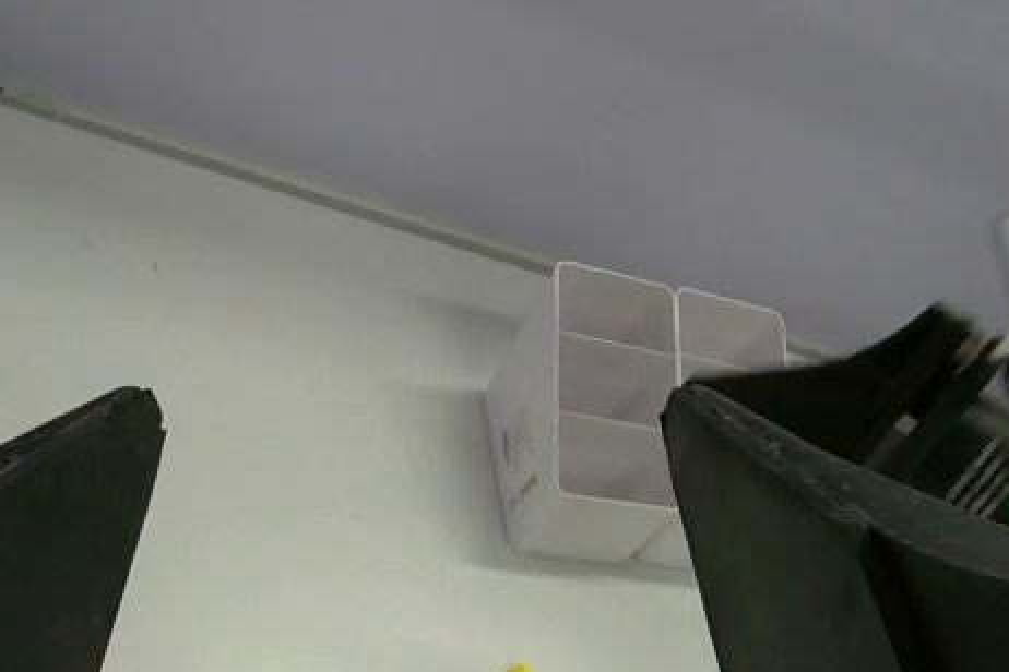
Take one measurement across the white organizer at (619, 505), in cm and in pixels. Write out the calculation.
True size: about 19.6 cm
Opposite edges: (585, 558), (660, 284)
Size in the image = sqrt((660 - 585)^2 + (558 - 284)^2) = 284 px
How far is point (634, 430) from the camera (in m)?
0.555
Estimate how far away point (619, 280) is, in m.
0.594
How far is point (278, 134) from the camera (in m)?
0.754
